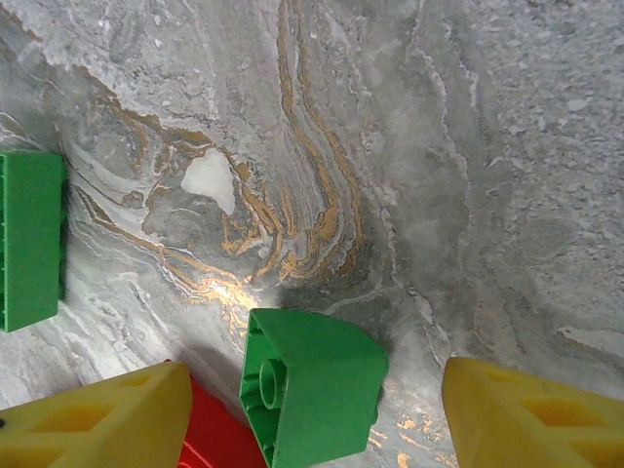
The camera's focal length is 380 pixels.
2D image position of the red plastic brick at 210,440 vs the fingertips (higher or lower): Lower.
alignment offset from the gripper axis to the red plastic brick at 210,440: 3.3cm to the left, 3.7cm down.
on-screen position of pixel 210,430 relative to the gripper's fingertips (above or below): Below.
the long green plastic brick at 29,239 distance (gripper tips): 11.5cm.
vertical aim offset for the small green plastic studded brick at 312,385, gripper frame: 0.1cm down.
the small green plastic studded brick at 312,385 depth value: 9.3cm.
